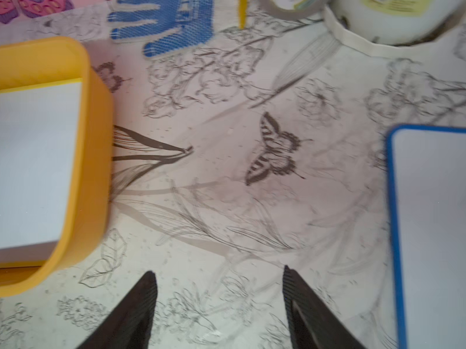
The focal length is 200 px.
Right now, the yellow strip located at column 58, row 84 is 350 mm from the gripper tips.
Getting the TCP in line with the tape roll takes 108 mm right and 148 mm up.
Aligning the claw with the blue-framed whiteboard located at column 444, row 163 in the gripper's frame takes 241 mm right and 1 mm up.
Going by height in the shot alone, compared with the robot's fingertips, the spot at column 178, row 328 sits lower.
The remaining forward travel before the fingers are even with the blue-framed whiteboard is 132 mm.
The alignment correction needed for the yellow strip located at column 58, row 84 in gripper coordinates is 239 mm left and 66 mm up.
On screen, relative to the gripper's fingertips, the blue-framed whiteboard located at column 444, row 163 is higher.
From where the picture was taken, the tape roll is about 267 mm away.
